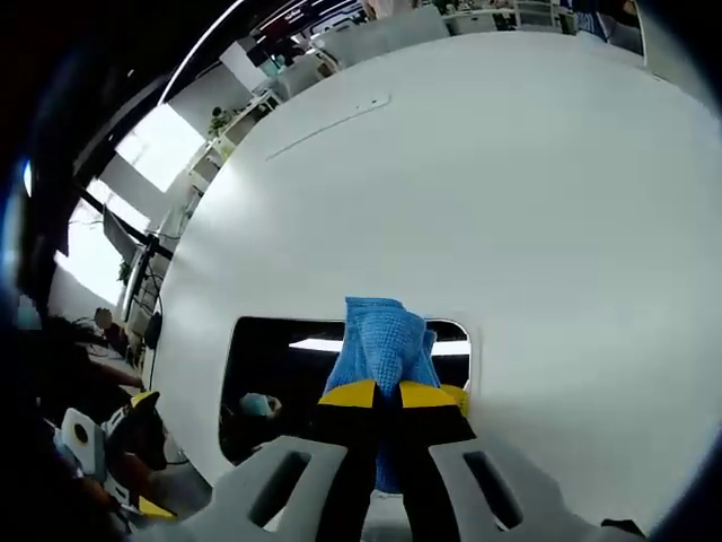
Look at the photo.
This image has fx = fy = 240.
Give me the range from the camera to pixel (370, 326). In cm, please. No need to be exact. Digits only. -> 11
So how far away from us is pixel (353, 382) in this picture? In cm, please. No need to be exact. Digits only. -> 11
Is pixel (390, 259) farther from the camera than pixel (557, 405), or is it the other way around? -> pixel (390, 259)
Find which of pixel (507, 210) and pixel (433, 370) lies farther from the camera. -> pixel (507, 210)
Any idea how far pixel (237, 227) is from pixel (353, 382)? In cm, please. No need to be exact. Digits only. -> 33
Please report the distance between the lens and pixel (237, 227). In cm, please. No need to be exact. Digits only. -> 33
